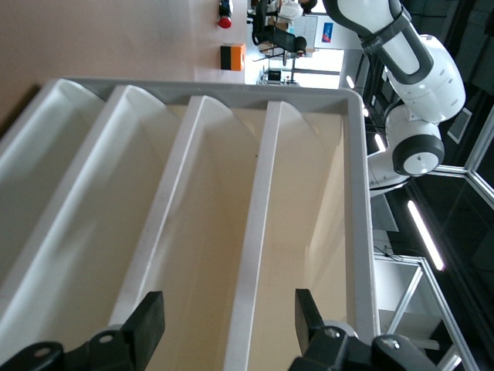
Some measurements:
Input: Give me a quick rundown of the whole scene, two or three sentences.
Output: A big pale container split by long dividers fills most of the view, with its sections looking empty. Two black gripper fingers poke in at the bottom edge, and a white robot arm with dark joint bands is at the upper right. Behind it there's a smooth floor, a black office chair, metal framing and bright strip lights.
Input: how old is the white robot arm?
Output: Can't tell from the photo.
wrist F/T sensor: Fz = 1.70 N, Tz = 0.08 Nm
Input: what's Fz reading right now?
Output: Fz is reading 1.70 N.
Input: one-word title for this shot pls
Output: Compartments
